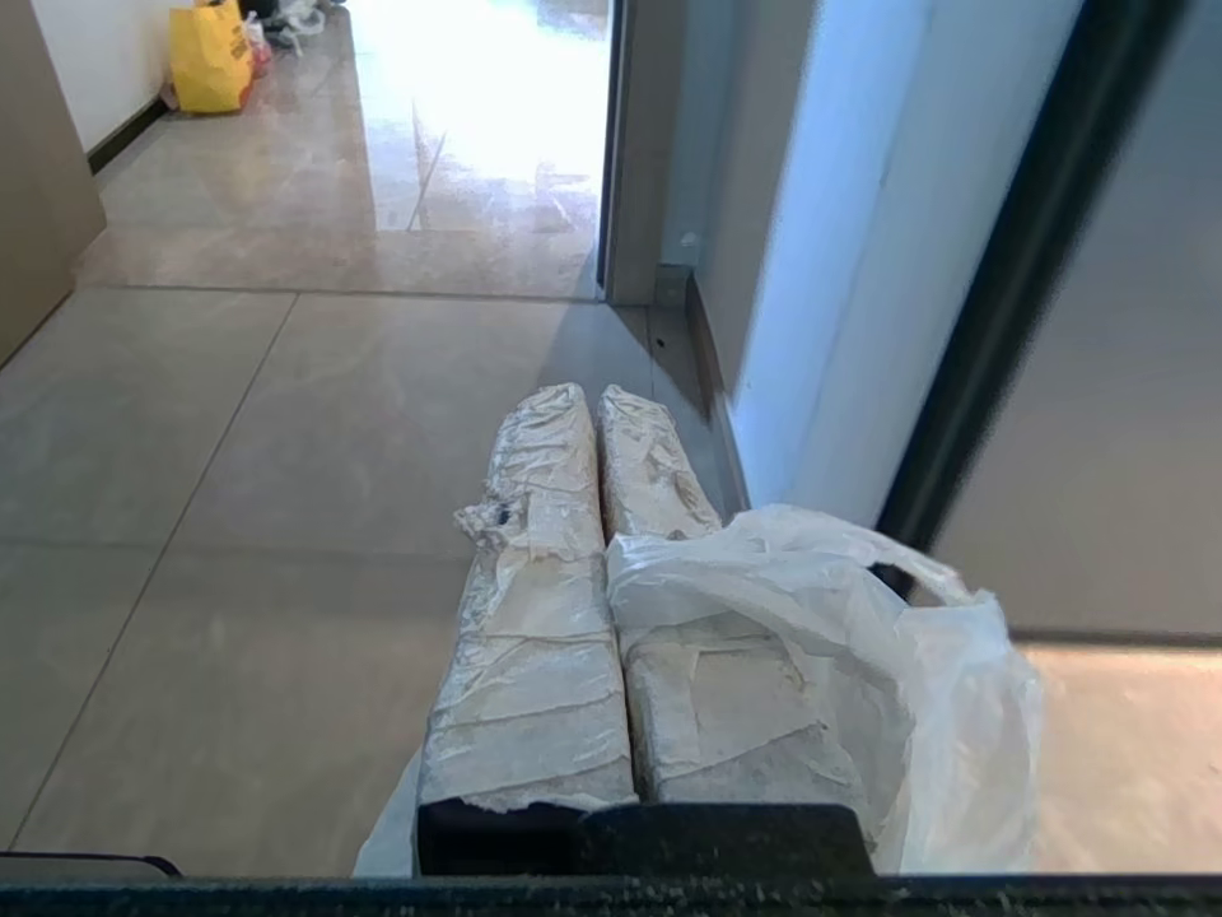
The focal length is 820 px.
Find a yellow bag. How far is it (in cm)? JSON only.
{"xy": [196, 65], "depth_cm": 209.8}
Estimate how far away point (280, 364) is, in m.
1.324
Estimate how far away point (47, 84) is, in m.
1.427
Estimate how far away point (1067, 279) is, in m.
0.630
